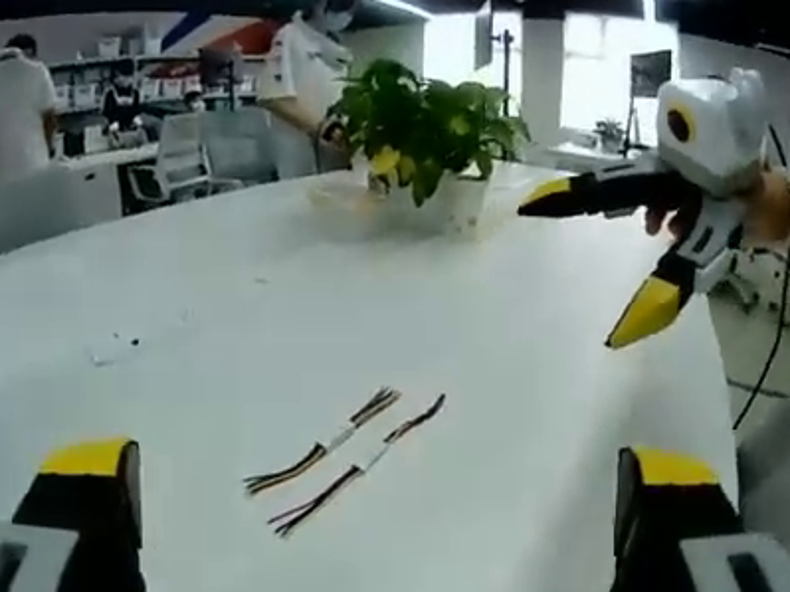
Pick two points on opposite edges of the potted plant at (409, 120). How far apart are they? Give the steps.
Physical span ≈ 32.2 cm
Opposite edges: (350, 81), (490, 175)
Apparent span = √((490 − 350)² + (175 − 81)²) = 169 px
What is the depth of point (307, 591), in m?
0.176
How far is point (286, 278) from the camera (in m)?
0.590
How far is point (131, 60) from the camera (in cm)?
441.7
